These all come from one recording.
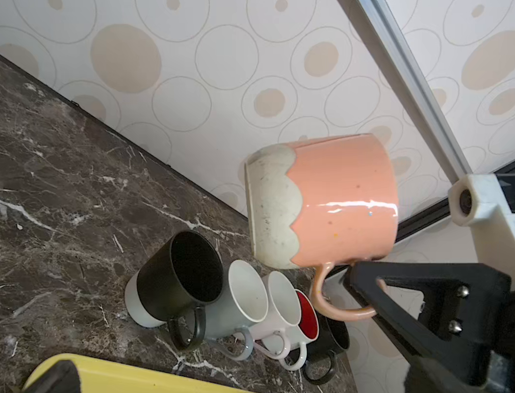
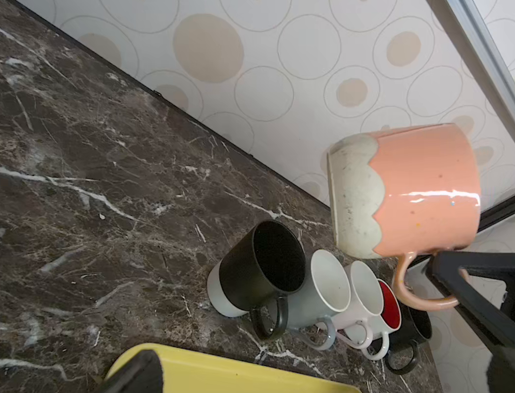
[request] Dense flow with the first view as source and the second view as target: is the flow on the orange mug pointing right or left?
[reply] right
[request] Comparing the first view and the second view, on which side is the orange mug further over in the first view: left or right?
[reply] left
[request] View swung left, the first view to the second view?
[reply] yes
